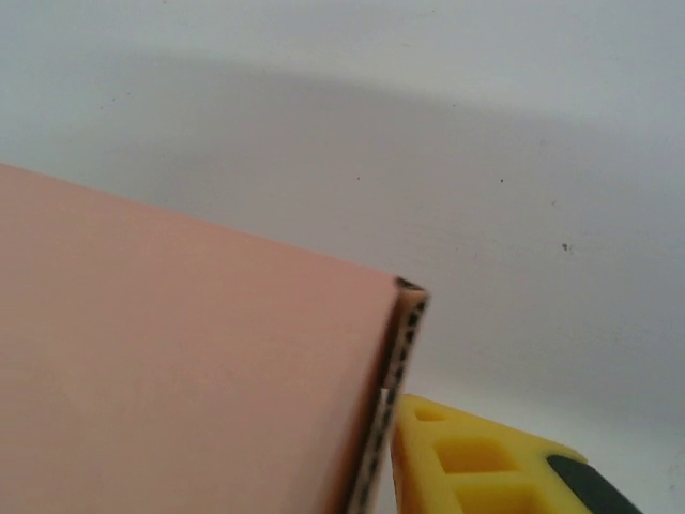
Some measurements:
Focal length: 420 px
### For the spot at column 539, row 236 and the spot at column 564, row 471, whose distance to the camera is larger?
the spot at column 539, row 236

### For the spot at column 663, row 453 and the spot at column 471, row 427, whose distance to the camera is larger?
the spot at column 663, row 453

### For the spot at column 517, row 407 and the spot at column 271, row 48, whose distance to the camera is larger?
the spot at column 271, row 48

### What's the depth of the spot at column 243, row 73 in this frame?
23.8 cm

